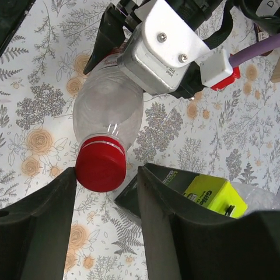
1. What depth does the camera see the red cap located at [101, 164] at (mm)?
132 millimeters
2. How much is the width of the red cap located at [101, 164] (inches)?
1.2 inches
